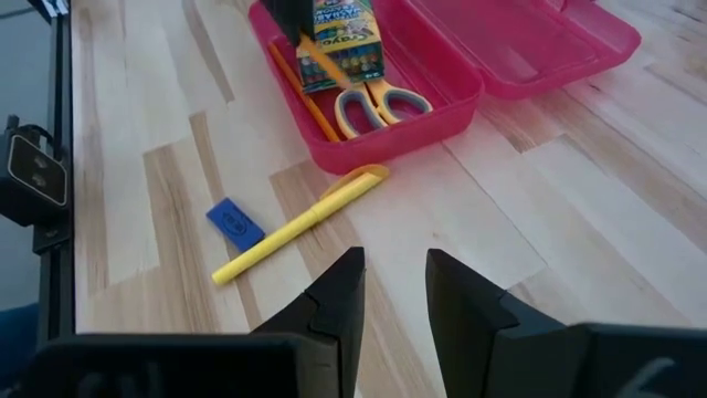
Query: Which one is farther, camera-wise: pixel [485, 346] or the crayon box near [344, 40]? Tell me briefly.
Result: I'd go with the crayon box near [344, 40].
Query: Is pixel [387, 23] in excess of 60 cm from the lens? Return a boolean.
Result: False
Query: Of the two, pixel [189, 199] and pixel [146, 317], which one is farther back? Tell me briefly.
Result: Pixel [189, 199] is further.
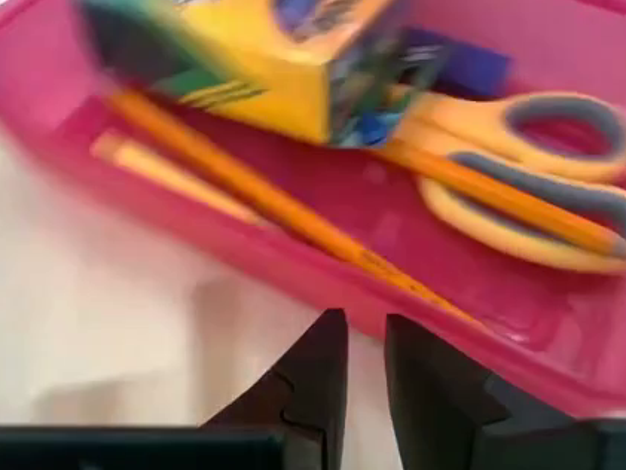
Query: Which one is farther, camera-wise: the blue eraser near [472, 66] or the orange pencil near [284, 200]? Tell me briefly.
Result: I'd go with the blue eraser.
Query: Is the yellow-green crayon box near [256, 51] in excess of 8 cm from the lens? Return a boolean.
Result: True
